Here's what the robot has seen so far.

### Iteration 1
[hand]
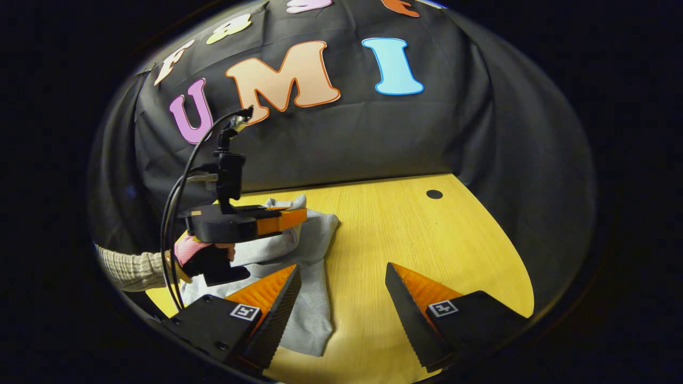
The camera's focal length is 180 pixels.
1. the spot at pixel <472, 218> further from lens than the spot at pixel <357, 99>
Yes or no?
no

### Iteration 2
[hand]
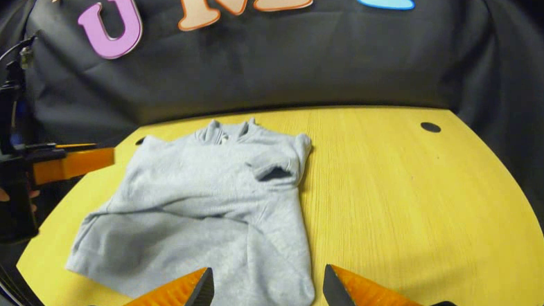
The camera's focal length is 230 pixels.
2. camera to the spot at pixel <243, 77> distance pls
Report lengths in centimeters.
59.8 cm
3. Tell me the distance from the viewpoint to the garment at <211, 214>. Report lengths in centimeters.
29.2 cm
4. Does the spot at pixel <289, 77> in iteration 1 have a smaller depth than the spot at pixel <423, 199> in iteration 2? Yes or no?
no
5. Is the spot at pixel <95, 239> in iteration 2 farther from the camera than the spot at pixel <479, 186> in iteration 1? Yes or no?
no
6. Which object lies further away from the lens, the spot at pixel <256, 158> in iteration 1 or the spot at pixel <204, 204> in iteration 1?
the spot at pixel <204, 204> in iteration 1
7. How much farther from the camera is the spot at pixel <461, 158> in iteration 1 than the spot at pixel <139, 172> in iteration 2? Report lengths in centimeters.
17.8 cm
